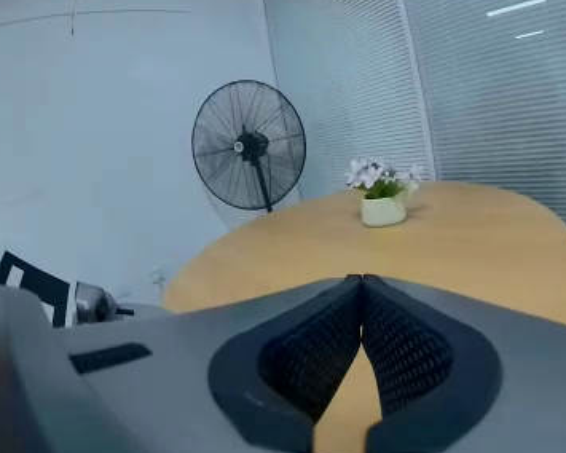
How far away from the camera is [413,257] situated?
0.442 meters

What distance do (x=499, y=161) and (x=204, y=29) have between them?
81.89 inches

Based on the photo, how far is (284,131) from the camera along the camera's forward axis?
1445 millimetres

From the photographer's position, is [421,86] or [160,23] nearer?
[421,86]

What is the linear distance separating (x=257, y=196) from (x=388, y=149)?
2.927ft

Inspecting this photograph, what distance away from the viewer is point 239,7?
4.924 ft

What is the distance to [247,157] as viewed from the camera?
4.877 feet

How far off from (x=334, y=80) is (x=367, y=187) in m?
0.898

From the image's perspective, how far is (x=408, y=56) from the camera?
74.6 centimetres

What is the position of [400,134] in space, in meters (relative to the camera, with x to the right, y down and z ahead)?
(0.534, -0.411, 0.954)

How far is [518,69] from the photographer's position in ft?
1.408

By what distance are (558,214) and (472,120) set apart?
1.672 feet

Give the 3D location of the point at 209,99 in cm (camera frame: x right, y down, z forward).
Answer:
(-47.7, -71.9, 134.3)

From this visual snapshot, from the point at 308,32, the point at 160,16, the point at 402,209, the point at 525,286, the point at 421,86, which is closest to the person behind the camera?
the point at 525,286

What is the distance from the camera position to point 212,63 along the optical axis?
1.550 m

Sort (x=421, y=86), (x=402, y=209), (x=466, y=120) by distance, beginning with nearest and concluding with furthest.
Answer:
(x=402, y=209) → (x=466, y=120) → (x=421, y=86)

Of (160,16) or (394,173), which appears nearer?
(394,173)

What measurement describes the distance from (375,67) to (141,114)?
1486mm

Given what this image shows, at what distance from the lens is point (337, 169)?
141.1 centimetres

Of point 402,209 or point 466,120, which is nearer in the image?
point 402,209

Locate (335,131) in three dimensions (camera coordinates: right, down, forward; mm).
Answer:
(288, -544, 1296)

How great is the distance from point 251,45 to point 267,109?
29.83 inches

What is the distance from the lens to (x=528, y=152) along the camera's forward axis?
1.748ft
